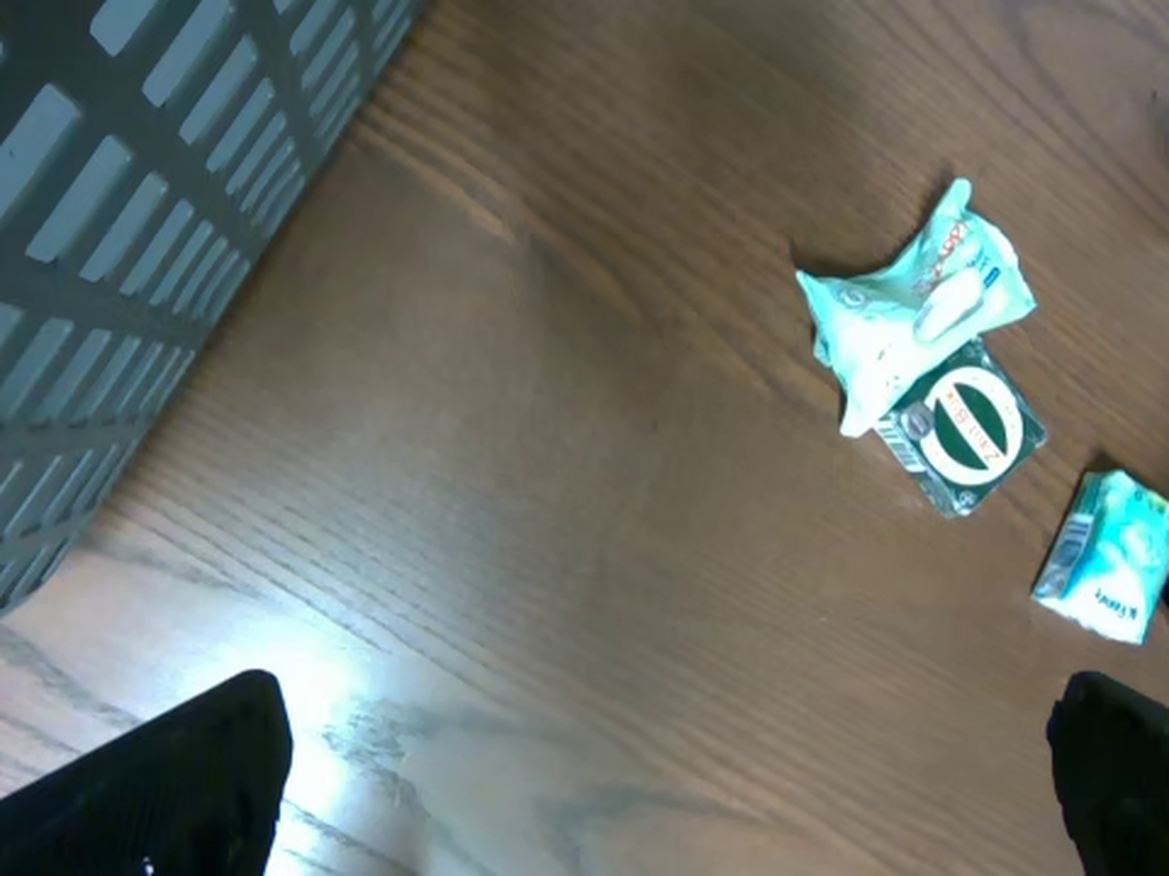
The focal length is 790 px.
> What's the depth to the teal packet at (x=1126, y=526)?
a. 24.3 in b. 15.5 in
b
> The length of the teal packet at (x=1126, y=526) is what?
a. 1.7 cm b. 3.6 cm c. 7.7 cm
c
